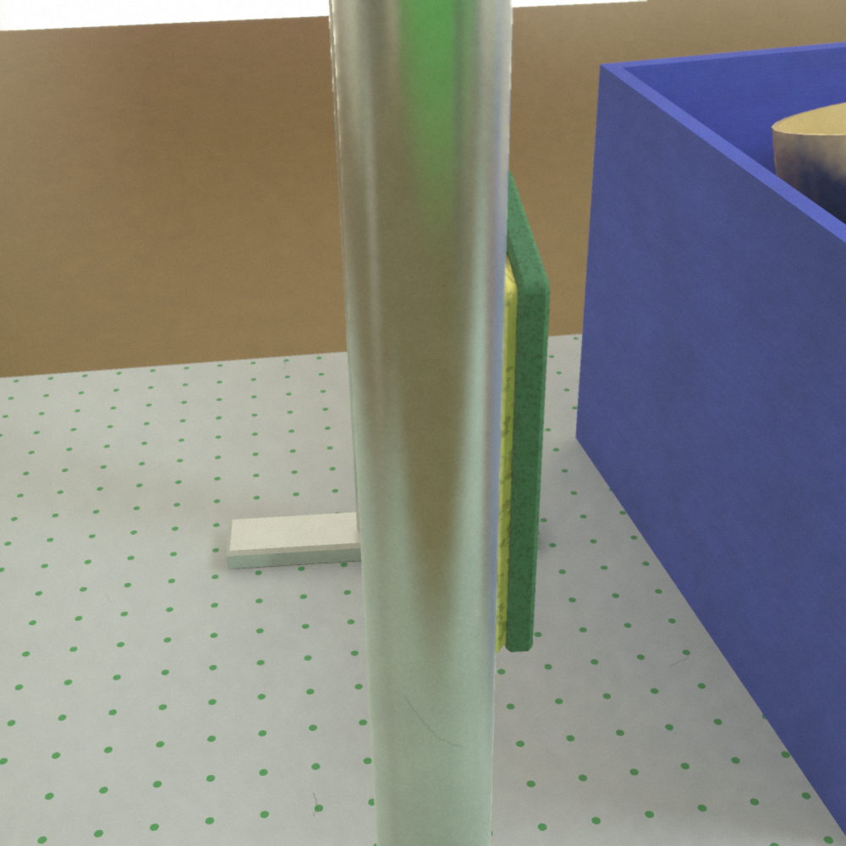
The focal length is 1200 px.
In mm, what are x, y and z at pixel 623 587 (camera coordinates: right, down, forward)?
(100, 82, 594)

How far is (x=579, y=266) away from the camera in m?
2.768

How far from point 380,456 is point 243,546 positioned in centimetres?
40.6

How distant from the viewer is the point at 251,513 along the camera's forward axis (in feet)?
2.131

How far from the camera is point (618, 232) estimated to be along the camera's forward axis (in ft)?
1.963

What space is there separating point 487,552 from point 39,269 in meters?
2.751

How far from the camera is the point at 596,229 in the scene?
62.8 cm

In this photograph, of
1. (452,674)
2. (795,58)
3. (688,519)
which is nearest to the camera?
(452,674)

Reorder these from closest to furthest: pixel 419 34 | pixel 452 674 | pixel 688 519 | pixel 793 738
1. pixel 419 34
2. pixel 452 674
3. pixel 793 738
4. pixel 688 519

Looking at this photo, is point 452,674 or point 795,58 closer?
point 452,674

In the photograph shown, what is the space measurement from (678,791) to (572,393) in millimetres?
313

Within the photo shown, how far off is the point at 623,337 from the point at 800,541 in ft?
0.582

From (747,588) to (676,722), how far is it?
6.6 centimetres

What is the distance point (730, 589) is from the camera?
0.535 metres

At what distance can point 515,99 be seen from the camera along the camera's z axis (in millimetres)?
3827

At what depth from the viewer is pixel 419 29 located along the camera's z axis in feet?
0.555

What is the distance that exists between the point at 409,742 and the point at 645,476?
384mm

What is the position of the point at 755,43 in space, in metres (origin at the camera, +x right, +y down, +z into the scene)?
(1.204, -1.376, 4.340)

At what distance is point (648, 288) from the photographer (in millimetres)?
573

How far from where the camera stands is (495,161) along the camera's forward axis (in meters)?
0.185

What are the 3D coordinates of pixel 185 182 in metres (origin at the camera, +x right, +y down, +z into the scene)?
(-0.645, -0.654, 3.253)

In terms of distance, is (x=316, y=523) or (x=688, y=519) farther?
(x=316, y=523)
